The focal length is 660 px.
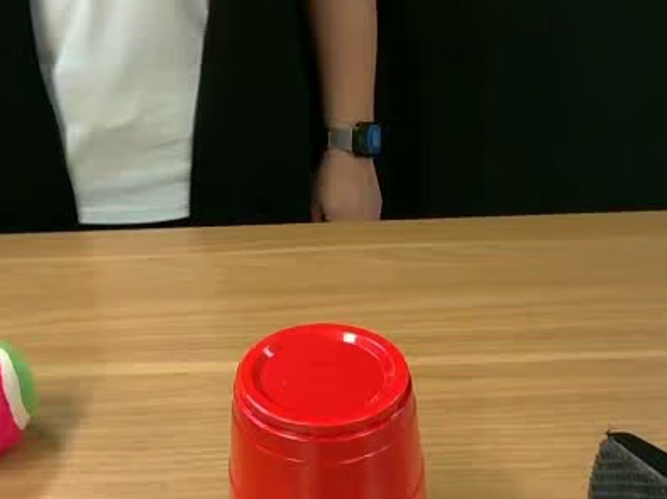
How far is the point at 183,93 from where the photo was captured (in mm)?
642

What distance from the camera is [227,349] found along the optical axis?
450mm

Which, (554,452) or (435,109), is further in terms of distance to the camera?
(435,109)

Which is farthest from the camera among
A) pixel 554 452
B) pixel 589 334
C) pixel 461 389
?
pixel 589 334

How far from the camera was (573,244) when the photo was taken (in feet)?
1.924

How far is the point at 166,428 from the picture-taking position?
1.239 feet

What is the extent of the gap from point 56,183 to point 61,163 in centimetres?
2.3

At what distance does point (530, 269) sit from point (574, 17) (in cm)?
35.3

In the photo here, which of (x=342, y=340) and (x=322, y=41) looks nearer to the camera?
(x=342, y=340)

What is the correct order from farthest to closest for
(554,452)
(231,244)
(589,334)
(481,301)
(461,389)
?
(231,244) → (481,301) → (589,334) → (461,389) → (554,452)

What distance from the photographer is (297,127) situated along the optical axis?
650 millimetres

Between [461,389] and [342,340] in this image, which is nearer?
[342,340]

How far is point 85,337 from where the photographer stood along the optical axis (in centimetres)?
46.5

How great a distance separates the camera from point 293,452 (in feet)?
0.707

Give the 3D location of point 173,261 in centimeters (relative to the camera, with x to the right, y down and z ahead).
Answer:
(-14.2, 1.1, 57.6)

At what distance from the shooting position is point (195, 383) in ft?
1.365

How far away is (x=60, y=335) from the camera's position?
0.468 meters

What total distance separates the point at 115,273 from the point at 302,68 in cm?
26.8

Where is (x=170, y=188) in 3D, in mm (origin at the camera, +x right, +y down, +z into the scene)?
(-171, -64, 675)

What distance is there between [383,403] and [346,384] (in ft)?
0.055

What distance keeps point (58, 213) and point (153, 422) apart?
14.76 inches

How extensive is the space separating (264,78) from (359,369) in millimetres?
444

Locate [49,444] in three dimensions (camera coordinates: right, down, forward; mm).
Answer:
(-163, 112, 366)
